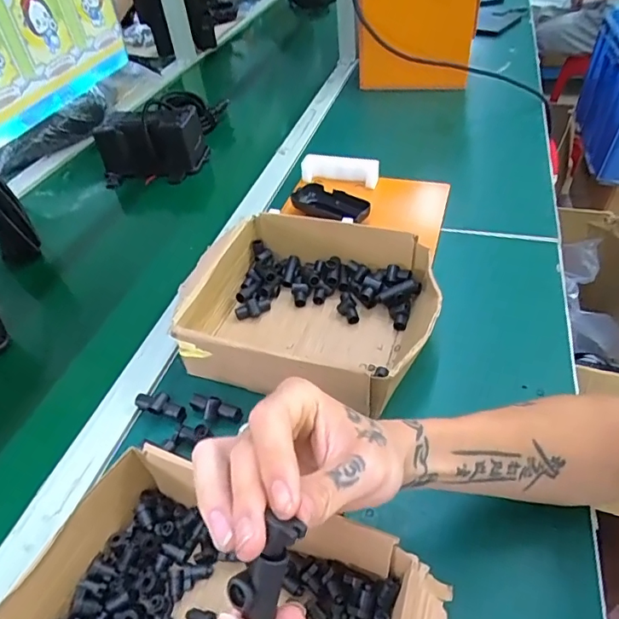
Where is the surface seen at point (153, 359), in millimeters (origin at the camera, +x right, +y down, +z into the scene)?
(-159, 51, 503)

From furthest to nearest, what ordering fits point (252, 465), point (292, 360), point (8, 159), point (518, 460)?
point (8, 159), point (292, 360), point (518, 460), point (252, 465)

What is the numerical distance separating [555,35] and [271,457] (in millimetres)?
1909

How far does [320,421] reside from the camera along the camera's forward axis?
0.820 ft

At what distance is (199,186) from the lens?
0.896 metres

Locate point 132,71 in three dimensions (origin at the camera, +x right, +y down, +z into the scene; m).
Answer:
(-0.401, -0.540, 1.125)

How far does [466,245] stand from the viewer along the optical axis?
633mm

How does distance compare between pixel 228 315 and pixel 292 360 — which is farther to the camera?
pixel 228 315

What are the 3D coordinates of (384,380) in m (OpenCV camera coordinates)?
(0.062, 0.060, 0.415)

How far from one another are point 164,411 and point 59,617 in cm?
17.4

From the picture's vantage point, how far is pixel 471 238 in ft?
2.072

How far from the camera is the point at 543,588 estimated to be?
355 millimetres

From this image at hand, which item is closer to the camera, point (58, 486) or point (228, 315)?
point (58, 486)

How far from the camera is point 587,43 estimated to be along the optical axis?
5.229 ft

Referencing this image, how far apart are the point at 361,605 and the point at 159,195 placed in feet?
2.456

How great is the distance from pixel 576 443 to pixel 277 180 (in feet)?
2.130

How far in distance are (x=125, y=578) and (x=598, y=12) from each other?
1827mm

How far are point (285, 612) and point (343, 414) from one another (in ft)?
0.306

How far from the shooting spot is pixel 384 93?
0.970 m

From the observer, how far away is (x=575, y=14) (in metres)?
1.518

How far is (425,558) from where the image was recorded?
0.378m

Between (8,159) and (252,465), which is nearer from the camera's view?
(252,465)

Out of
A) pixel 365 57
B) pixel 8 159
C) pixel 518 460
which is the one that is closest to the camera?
pixel 518 460
